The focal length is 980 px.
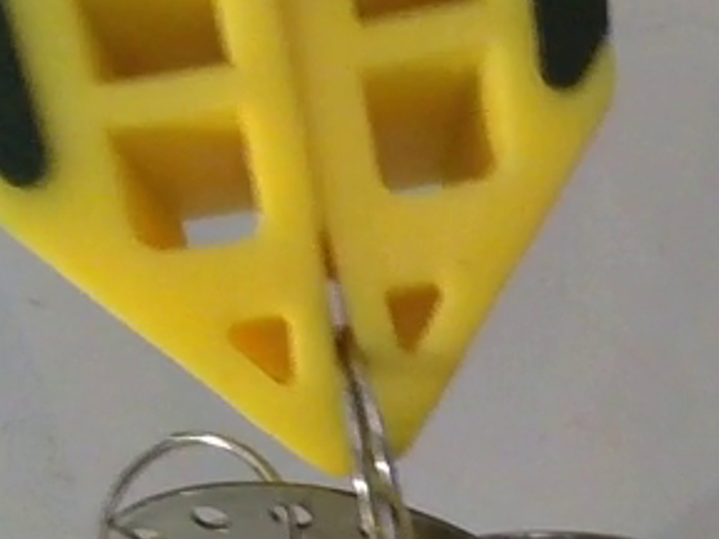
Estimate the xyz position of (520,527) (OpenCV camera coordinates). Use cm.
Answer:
(5.0, 8.0, 29.5)

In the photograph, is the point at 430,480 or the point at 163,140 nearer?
the point at 163,140

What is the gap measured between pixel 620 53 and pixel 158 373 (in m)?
0.289

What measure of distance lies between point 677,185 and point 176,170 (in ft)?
1.202

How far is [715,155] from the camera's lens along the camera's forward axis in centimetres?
43.1

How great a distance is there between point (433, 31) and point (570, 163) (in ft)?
0.051

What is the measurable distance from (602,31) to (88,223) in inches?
1.68

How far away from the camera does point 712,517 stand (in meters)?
0.295

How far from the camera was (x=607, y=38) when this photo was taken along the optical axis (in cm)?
7.8

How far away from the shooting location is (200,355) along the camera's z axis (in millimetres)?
80

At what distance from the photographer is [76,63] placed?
0.245 ft

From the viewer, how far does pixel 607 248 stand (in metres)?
0.389

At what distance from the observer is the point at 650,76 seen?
48.1cm

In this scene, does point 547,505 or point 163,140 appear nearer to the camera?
point 163,140

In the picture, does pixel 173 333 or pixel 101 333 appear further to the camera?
pixel 101 333

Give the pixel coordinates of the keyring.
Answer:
(380,492)

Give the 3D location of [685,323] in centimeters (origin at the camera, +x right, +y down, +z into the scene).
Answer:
(12.0, 2.0, 35.7)

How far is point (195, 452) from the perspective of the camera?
12.67 inches
